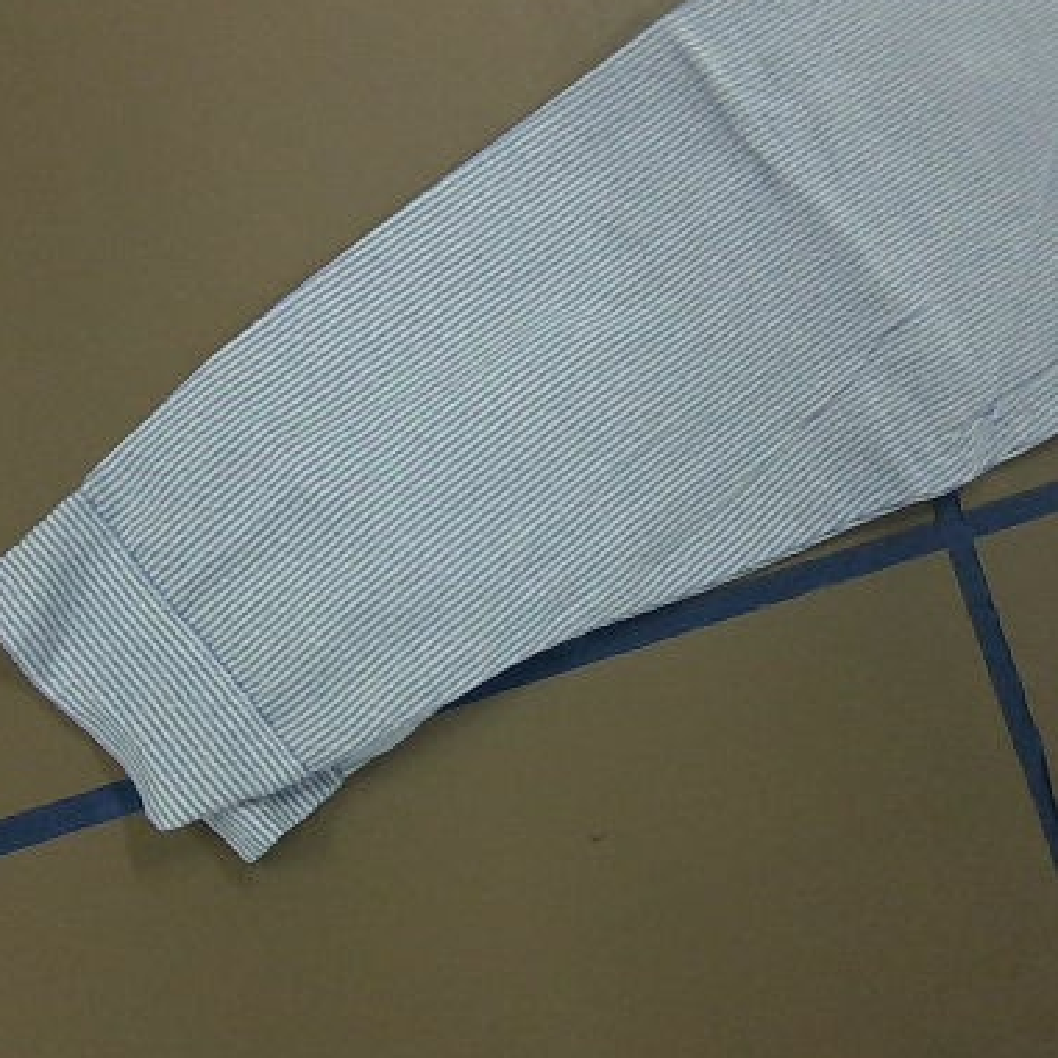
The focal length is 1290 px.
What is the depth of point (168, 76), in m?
0.397
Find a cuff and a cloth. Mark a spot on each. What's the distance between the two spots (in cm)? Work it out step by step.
Cuff: at (68, 602), depth ≈ 37.3 cm
Cloth: at (967, 174), depth ≈ 43.8 cm
Gap across the image ≈ 31.9 cm
Depth gap = 43.8 - 37.3 = 6.5 cm
Distance = sqrt(gap across the image^2 + depth gap^2) = sqrt(31.9^2 + 6.5^2) = 32.6 cm
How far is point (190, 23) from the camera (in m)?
0.400
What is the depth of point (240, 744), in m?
0.367
